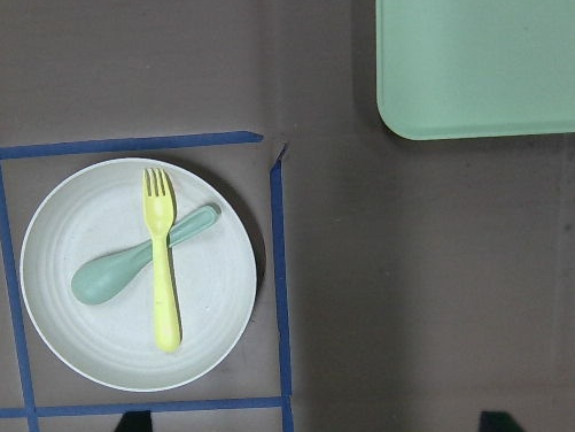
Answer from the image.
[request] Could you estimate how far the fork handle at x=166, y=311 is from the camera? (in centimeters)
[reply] 46.8cm
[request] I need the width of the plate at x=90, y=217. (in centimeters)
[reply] 20.2cm
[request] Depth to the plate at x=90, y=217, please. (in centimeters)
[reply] 46.3cm
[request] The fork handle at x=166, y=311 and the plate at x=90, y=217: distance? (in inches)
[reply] 4.2in
